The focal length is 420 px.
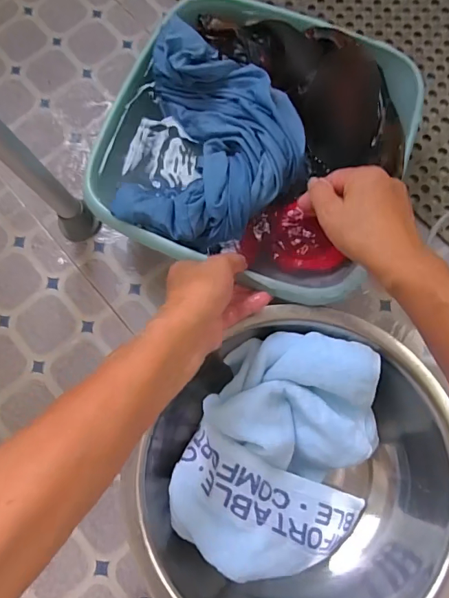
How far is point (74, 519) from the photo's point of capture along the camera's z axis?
0.848 feet

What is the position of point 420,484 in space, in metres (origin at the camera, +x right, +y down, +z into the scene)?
(0.206, 0.196, 0.446)

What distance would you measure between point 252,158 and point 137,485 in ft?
1.106

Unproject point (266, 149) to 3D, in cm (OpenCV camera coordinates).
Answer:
(4.2, -14.8, 41.8)

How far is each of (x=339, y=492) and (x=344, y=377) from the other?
133mm

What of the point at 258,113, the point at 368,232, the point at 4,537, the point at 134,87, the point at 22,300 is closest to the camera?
the point at 4,537

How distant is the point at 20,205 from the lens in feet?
1.852

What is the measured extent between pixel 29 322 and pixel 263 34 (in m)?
0.436

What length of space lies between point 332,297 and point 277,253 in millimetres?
70

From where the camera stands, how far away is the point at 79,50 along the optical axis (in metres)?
0.611

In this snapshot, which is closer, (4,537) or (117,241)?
(4,537)

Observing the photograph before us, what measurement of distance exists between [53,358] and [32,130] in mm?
311

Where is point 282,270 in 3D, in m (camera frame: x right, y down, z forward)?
(0.058, -0.028, 0.422)

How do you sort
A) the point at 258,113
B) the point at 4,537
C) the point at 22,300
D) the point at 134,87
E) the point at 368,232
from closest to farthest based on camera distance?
the point at 4,537 < the point at 368,232 < the point at 258,113 < the point at 134,87 < the point at 22,300

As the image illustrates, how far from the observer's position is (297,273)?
42.1 centimetres

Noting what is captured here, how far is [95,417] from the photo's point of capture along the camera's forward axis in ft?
0.870

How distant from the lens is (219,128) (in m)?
0.432

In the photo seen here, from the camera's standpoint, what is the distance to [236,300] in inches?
16.80

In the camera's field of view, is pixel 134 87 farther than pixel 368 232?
Yes

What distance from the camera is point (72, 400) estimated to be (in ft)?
0.883

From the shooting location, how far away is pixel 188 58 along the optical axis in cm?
41.4

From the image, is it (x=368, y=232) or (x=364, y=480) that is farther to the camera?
(x=364, y=480)

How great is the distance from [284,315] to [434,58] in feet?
1.520
